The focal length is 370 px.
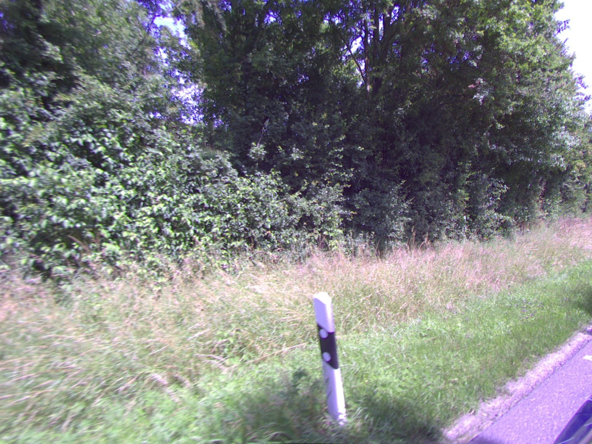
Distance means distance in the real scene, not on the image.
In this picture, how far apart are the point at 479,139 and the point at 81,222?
12423 mm

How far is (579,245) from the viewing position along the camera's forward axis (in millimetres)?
15077

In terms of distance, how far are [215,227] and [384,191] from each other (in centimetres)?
582

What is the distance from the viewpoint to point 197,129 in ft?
22.8

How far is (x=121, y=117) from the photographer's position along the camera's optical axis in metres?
5.59

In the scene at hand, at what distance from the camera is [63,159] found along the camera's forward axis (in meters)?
5.17

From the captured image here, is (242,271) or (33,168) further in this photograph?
(242,271)

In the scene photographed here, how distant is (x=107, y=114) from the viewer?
5523 millimetres

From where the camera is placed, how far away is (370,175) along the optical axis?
9584 mm

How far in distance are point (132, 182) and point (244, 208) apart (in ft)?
6.63

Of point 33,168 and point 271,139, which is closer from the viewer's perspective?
point 33,168

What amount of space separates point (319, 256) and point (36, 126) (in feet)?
17.2

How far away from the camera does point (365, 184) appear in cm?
990

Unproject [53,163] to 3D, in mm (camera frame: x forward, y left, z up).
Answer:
(5287, 3447, 797)

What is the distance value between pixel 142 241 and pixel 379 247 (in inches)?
228

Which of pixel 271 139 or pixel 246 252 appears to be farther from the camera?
pixel 271 139

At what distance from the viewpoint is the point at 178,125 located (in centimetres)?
618

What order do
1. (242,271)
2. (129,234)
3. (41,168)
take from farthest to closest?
(242,271), (129,234), (41,168)

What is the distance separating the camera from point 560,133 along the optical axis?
12581 mm

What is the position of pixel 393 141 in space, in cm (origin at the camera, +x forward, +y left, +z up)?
(1083, -289, 232)

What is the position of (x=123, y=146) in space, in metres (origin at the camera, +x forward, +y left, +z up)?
(5.83, 2.70, 1.14)

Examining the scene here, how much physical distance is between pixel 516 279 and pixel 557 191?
51.6ft

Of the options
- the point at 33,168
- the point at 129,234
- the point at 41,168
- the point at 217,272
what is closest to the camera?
the point at 33,168
